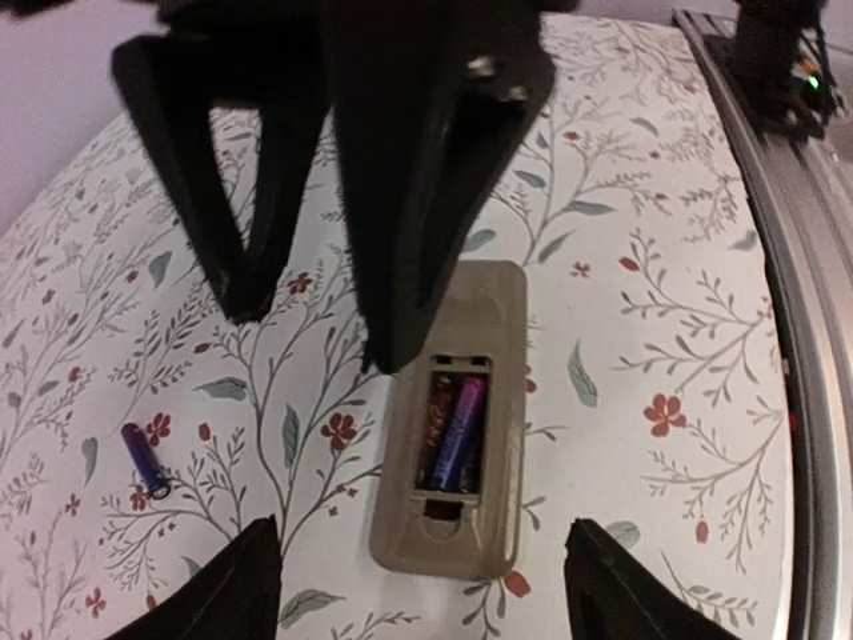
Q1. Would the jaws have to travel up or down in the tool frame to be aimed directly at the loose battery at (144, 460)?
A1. down

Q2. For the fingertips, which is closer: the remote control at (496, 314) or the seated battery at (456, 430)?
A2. the seated battery

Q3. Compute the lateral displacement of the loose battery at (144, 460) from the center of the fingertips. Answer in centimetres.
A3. left by 12.7 centimeters

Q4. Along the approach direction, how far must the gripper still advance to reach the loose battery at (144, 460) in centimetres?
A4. ~6.5 centimeters

